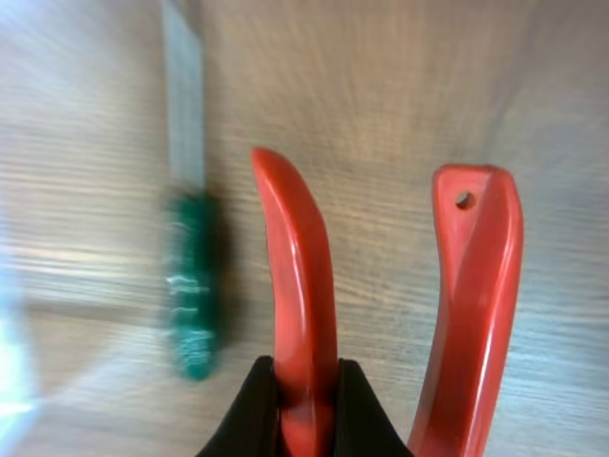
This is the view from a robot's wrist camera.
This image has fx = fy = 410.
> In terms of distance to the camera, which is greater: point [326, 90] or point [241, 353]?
point [241, 353]
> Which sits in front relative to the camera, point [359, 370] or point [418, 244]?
point [359, 370]
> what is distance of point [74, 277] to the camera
15.4 centimeters
